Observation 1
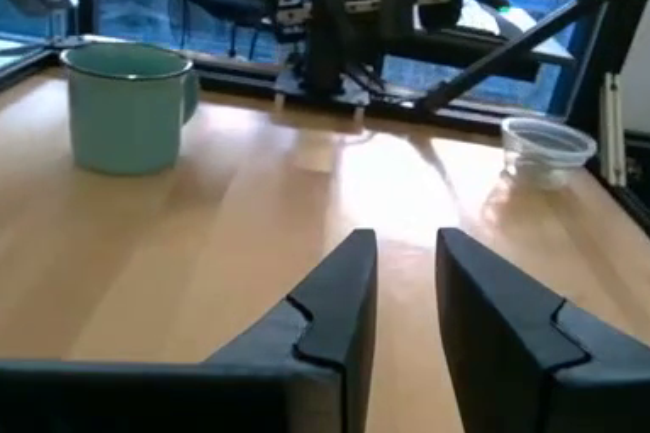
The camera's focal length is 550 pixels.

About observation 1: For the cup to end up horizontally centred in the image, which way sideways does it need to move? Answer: Right
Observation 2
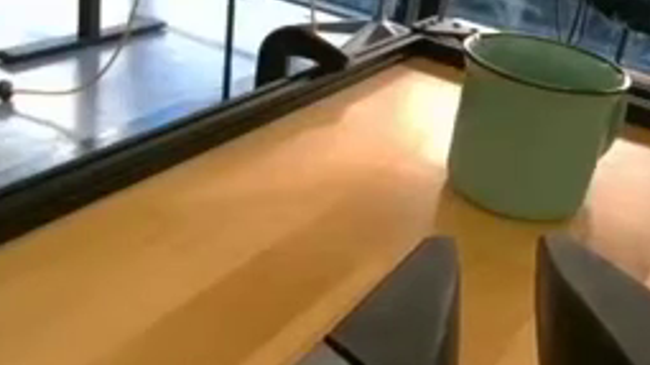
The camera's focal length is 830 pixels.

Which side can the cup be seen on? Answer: Right
